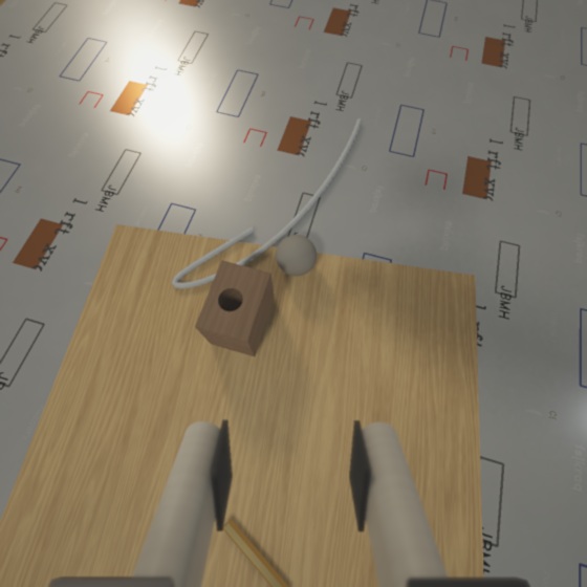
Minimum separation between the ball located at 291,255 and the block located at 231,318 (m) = 0.022
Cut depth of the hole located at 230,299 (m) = 0.033
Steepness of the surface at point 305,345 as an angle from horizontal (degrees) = 0
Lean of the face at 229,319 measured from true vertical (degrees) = 90
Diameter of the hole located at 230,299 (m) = 0.020
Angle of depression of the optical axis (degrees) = 69
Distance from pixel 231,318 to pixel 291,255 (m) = 0.085
